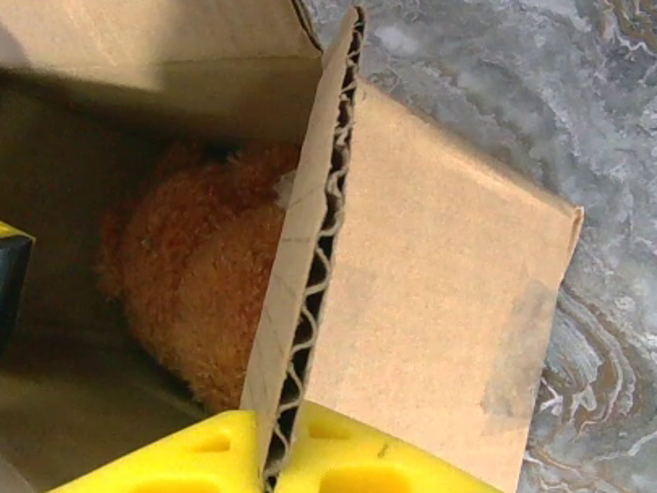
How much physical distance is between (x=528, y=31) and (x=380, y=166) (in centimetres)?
17.9

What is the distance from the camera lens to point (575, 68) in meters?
0.284

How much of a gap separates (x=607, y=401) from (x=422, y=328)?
10.0cm

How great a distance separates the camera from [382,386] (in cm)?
17.9

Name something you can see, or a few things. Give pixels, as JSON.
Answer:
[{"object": "fuzzy orange-brown plush toy", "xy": [200, 271]}]

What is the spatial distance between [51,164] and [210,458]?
0.816 feet

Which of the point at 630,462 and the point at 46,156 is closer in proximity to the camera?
the point at 630,462

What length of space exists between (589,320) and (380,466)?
0.674 feet

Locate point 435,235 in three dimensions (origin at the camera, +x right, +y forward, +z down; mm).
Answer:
(30, 188, -3)

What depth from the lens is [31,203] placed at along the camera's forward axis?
28.3cm

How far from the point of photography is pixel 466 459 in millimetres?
224

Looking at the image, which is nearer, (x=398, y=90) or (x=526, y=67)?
(x=526, y=67)

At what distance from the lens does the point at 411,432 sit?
194 mm

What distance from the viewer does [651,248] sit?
9.87 inches

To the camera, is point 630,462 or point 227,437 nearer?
point 227,437

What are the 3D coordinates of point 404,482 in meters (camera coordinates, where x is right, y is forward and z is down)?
(0.008, 0.073, 0.026)

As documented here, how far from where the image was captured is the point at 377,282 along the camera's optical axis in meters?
0.170

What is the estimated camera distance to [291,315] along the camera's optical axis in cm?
8.1
